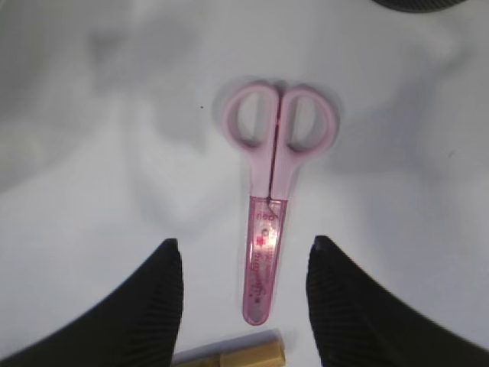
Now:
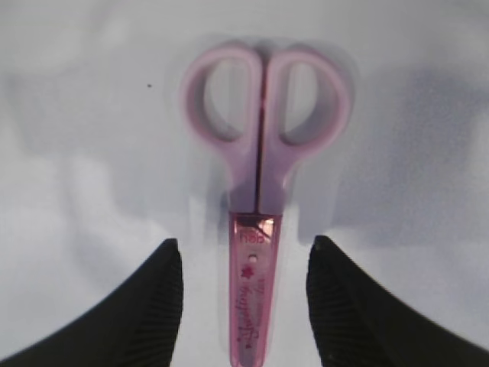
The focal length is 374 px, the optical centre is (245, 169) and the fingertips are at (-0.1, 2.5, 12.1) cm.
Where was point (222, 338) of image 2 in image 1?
[238, 294]
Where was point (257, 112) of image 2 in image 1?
[273, 127]
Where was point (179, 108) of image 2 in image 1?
[221, 124]
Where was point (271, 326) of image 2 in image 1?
[275, 287]
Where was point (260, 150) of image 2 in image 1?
[274, 153]
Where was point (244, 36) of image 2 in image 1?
[268, 77]
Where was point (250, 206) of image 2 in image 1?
[265, 193]
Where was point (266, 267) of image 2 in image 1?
[274, 238]
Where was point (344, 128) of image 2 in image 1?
[332, 142]
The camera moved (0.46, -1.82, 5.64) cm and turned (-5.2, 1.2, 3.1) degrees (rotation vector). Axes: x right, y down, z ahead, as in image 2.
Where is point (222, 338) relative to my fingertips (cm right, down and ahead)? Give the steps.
Match in image 1: (238, 294)
Lens distortion: small
Without the rotation = (238, 294) rotated by (5.2, -1.2, -3.1) degrees = (236, 258)
Shift in y = 258 - 338 = -80 px
Pixels from centre = 258 - 169 = 89 px
Depth = (focal length * move down - pixels from centre * move ahead) / shift = (374 * (-1.82) - 89 * 5.64) / (-80) = (-680.68 - 501.96) / (-80) = -1182.64 / (-80) = 14.8 cm
Right of the camera = (x - centre x) * depth / focal length = (222 - 245) * 14.8 / 374 = -0.9 cm
Down from the camera = (y - centre y) * depth / focal length = (338 - 169) * 14.8 / 374 = 6.7 cm
Offset = (right, down, depth) - fingertips = (-0.9, 6.7, 14.8) - (-0.1, 2.5, 12.1) = (-0.8, 4.2, 2.7) cm
Between the fingers? no
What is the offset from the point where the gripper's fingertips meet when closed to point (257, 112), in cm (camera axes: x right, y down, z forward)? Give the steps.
Match in image 1: (273, 127)
Lens distortion: small
Without the rotation = (273, 127) rotated by (5.2, -1.2, -3.1) degrees = (262, 91)
Shift in y = 91 - 112 = -21 px
Pixels from centre = 91 - 169 = -78 px
Depth = (focal length * move down - pixels from centre * move ahead) / shift = (374 * (-1.82) - (-78) * 5.64) / (-21) = (-680.68 - (-439.92)) / (-21) = -240.76 / (-21) = 11.5 cm
Right of the camera = (x - centre x) * depth / focal length = (257 - 245) * 11.5 / 374 = 0.4 cm
Down from the camera = (y - centre y) * depth / focal length = (112 - 169) * 11.5 / 374 = -1.8 cm
Offset = (right, down, depth) - fingertips = (0.4, -1.8, 11.5) - (-0.1, 2.5, 12.1) = (0.5, -4.3, -0.6) cm
Between the fingers? no
